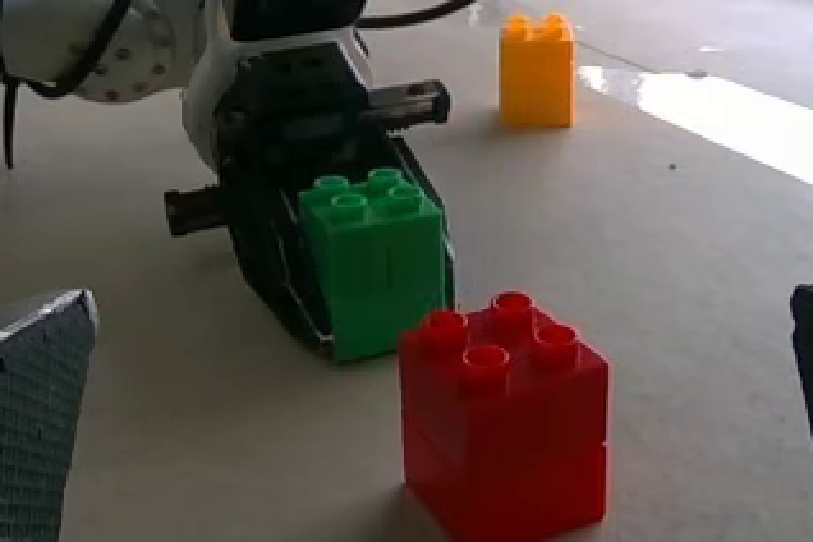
From the camera's view, to reach the red cube at 504,384, which way must the green cube at 379,228 travel horizontally? Return JSON.
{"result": "right"}
Measured against the yellow cube at 538,49, does the green cube at 379,228 sit left or right in the frame? Return JSON.
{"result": "left"}
To bring the yellow cube at 538,49 over to the red cube at 504,384, does the robot need to move it down or up in the image? Return JSON.
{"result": "down"}
Is the yellow cube at 538,49 more than 20 millimeters in width? Return JSON.
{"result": true}
The yellow cube at 538,49 doesn't move, so does the red cube at 504,384 have to travel farther from the camera or closer to the camera to get to it? Return JSON.
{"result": "farther"}
